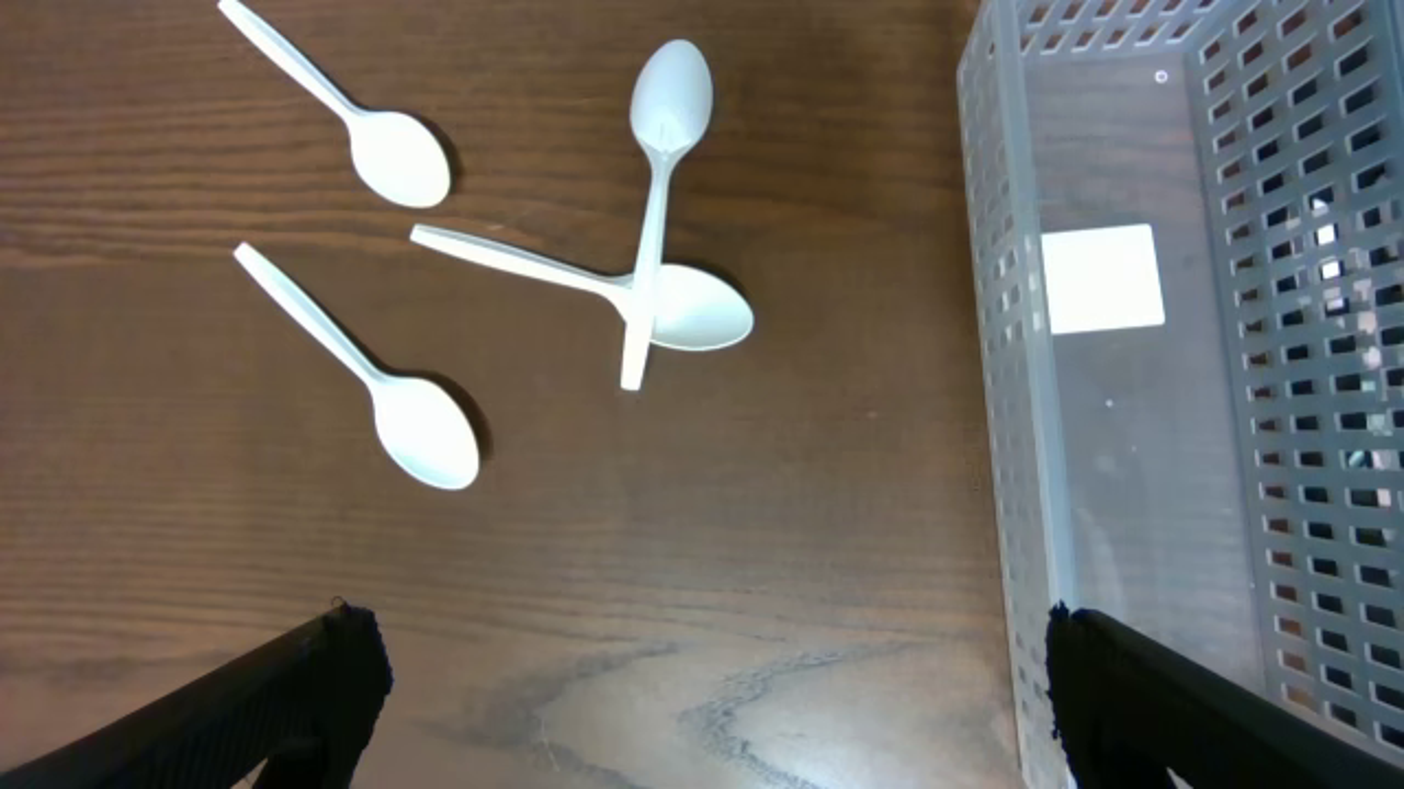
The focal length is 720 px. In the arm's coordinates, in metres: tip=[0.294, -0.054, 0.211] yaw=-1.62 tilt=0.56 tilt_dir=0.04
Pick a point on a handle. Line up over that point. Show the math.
Handle: pixel (290, 296)
Going straight down, the gripper lands at: (729, 522)
Offset right in the picture ≈ -0.208 m
Offset up in the picture ≈ 0.103 m
Picture right, in the arm's axes = (cos(yaw), sin(yaw)) = (cos(-1.62), sin(-1.62)) = (-0.049, -0.999)
Picture up, in the arm's axes = (-sin(yaw), cos(yaw)) = (0.999, -0.049)
Move = offset right × picture right + offset up × picture up = -0.208 × (-0.049, -0.999) + 0.103 × (0.999, -0.049) = (0.113, 0.203) m
New position = tip + move = (0.294, -0.054) + (0.113, 0.203) = (0.407, 0.149) m
Distance to move = √(0.113² + 0.203²) = 0.232 m
Already lined up (within 0.02 m)? 0.232 ≥ 0.02, so no
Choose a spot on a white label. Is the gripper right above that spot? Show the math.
White label: pixel (1100, 261)
Going straight down, the gripper lands at: (729, 522)
Offset right in the picture ≈ 0.163 m
Offset up in the picture ≈ 0.117 m
Picture right, in the arm's axes = (cos(yaw), sin(yaw)) = (cos(-1.62), sin(-1.62)) = (-0.049, -0.999)
Picture up, in the arm's axes = (-sin(yaw), cos(yaw)) = (0.999, -0.049)
Move = offset right × picture right + offset up × picture up = 0.163 × (-0.049, -0.999) + 0.117 × (0.999, -0.049) = (0.109, -0.169) m
New position = tip + move = (0.294, -0.054) + (0.109, -0.169) = (0.403, -0.223) m
Distance to move = √(0.109² + (-0.169)²) = 0.201 m
Lined up (within 0.02 m)? 0.201 ≥ 0.02, so no
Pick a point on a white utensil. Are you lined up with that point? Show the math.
White utensil: pixel (422, 424)
Going straight down, the gripper lands at: (729, 522)
Offset right in the picture ≈ -0.137 m
Offset up in the picture ≈ 0.042 m
Picture right, in the arm's axes = (cos(yaw), sin(yaw)) = (cos(-1.62), sin(-1.62)) = (-0.049, -0.999)
Picture up, in the arm's axes = (-sin(yaw), cos(yaw)) = (0.999, -0.049)
Move = offset right × picture right + offset up × picture up = -0.137 × (-0.049, -0.999) + 0.042 × (0.999, -0.049) = (0.049, 0.135) m
New position = tip + move = (0.294, -0.054) + (0.049, 0.135) = (0.343, 0.081) m
Distance to move = √(0.049² + 0.135²) = 0.144 m
Lined up (within 0.02 m)? 0.144 ≥ 0.02, so no
